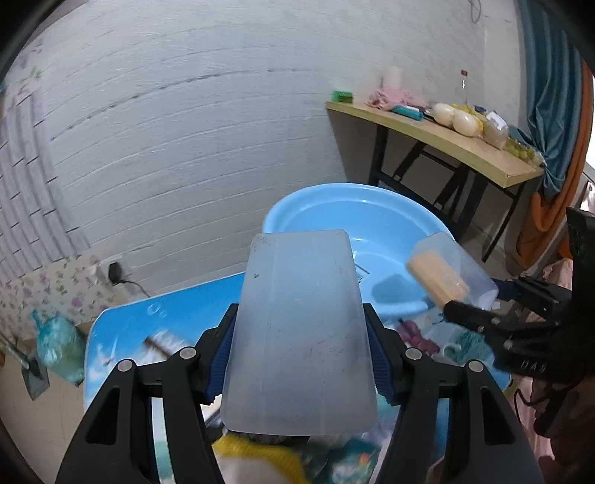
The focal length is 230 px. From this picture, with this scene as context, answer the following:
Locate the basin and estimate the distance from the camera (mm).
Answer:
(335,212), 370 mm

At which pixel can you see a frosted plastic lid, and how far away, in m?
(298, 335), 0.096 m

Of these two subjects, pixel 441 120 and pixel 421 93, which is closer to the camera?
pixel 441 120

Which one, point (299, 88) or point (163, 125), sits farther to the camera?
point (299, 88)

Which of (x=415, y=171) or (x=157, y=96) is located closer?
(x=157, y=96)

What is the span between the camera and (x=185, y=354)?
2.85 inches

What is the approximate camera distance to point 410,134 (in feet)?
1.32

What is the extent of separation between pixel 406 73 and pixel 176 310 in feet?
3.47

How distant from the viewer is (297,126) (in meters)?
0.65

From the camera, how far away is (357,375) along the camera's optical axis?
81mm

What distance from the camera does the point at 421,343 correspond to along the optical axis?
24.6 centimetres

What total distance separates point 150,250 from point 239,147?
0.46 m

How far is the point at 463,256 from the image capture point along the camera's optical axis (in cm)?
17.5

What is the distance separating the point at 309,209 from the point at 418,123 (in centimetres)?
38.3

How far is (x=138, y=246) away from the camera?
2.098 ft

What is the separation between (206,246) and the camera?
776 mm

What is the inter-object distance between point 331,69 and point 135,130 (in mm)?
608

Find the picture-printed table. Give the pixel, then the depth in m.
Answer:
(123, 335), 0.241 m

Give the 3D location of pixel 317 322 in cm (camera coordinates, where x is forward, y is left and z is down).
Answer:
(10.0, -0.9, 3.3)

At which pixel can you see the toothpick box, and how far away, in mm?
(443, 276), 160 mm

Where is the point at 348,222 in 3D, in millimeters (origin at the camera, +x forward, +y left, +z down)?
(377, -84, -45)
